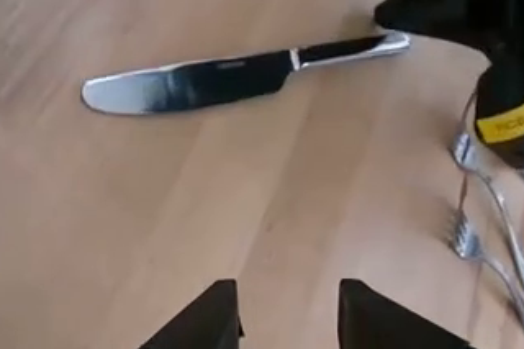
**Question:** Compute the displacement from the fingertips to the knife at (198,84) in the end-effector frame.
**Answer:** Left: 1.1 inches / up: 1.2 inches / forward: 5.2 inches.

